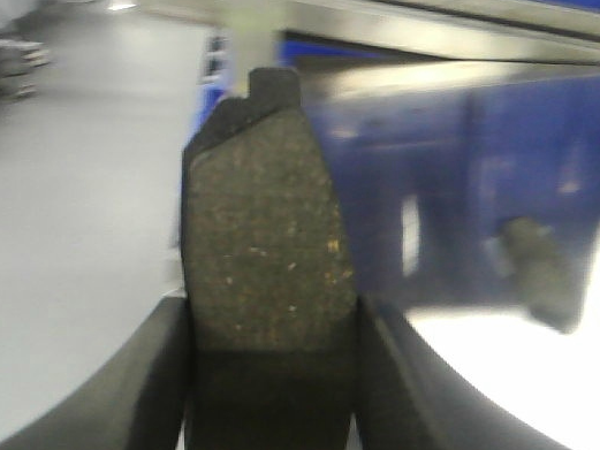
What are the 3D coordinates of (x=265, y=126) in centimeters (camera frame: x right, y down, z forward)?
(-0.7, -2.1, 11.8)

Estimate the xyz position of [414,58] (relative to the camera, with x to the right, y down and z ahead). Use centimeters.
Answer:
(13.9, -20.5, 69.3)

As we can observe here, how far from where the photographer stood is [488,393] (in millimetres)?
359

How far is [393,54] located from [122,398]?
2.221 ft

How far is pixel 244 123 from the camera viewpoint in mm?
118

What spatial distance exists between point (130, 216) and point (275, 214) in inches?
63.14

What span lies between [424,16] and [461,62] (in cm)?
7.1

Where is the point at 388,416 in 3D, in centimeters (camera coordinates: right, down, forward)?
(1.3, 2.9, 8.9)

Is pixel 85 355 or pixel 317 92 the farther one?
pixel 85 355

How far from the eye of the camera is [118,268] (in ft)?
4.889

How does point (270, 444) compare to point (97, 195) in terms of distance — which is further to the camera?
point (97, 195)

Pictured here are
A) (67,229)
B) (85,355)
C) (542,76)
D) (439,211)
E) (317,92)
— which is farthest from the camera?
(67,229)

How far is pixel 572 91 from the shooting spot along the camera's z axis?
2.128 feet

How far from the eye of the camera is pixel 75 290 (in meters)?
1.429

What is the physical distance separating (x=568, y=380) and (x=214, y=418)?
1.055ft

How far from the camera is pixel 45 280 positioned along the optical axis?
4.738 ft

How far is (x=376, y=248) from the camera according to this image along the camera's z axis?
1.458 ft

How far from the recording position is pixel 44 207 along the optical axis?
1644mm

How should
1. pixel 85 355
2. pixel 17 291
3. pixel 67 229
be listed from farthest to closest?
pixel 67 229, pixel 17 291, pixel 85 355

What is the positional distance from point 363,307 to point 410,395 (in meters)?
0.029

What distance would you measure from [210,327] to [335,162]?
0.428 metres

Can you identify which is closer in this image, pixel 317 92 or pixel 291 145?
pixel 291 145

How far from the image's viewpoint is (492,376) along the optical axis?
1.202 ft
